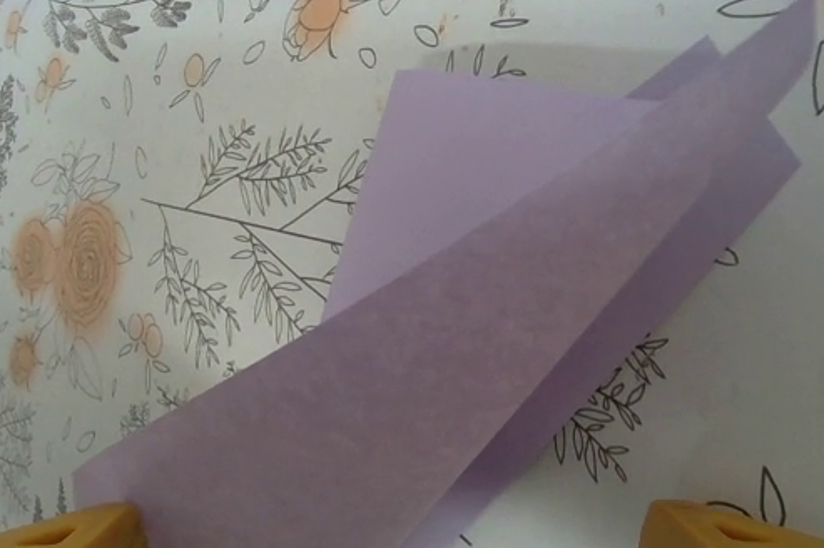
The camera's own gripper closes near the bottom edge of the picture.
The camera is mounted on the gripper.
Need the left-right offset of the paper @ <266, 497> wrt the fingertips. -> Left: 1.8cm.
